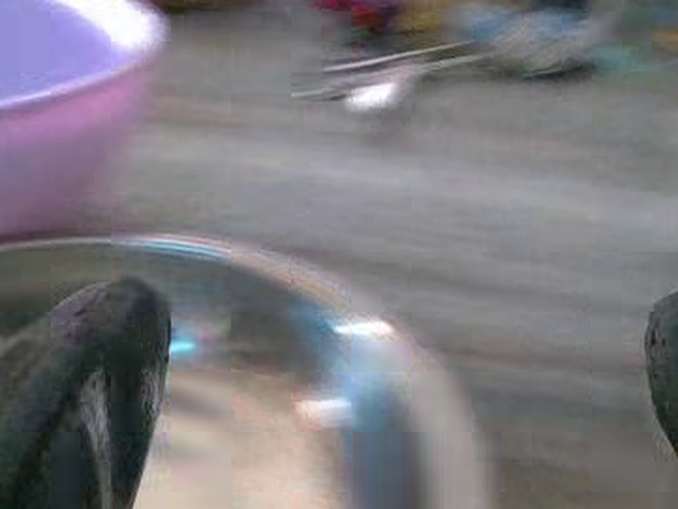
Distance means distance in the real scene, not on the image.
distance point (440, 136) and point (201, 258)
18.1 cm

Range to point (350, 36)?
44.7 cm

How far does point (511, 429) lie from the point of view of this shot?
17.8 cm

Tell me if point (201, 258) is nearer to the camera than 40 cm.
Yes

